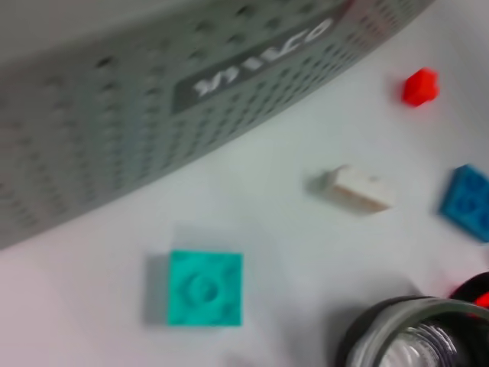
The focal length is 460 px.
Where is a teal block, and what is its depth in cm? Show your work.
Pixel: (204, 290)
Endpoints: (204, 326), (205, 253)
Apparent size = √((205 - 204)² + (326 - 253)²) = 73 px
Actual size ≈ 3.1 cm
Depth = focal length · actual size / apparent size = 460 · 3.1 / 73 = 19.5 cm
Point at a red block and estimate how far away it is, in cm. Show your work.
Pixel: (422, 89)
Endpoints: (420, 69), (420, 104)
Apparent size = 104 - 69 = 35 px
Actual size ≈ 1.9 cm
Depth = focal length · actual size / apparent size = 460 · 1.9 / 35 = 25.0 cm
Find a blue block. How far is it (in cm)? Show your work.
Pixel: (466, 202)
Endpoints: (464, 165), (464, 229)
Apparent size = 229 - 165 = 64 px
Actual size ≈ 3.5 cm
Depth = focal length · actual size / apparent size = 460 · 3.5 / 64 = 25.2 cm
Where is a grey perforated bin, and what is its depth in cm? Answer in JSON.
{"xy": [102, 116], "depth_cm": 10.5}
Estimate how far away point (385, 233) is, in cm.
24.1
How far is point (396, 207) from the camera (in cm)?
24.7
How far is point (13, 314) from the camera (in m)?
0.188
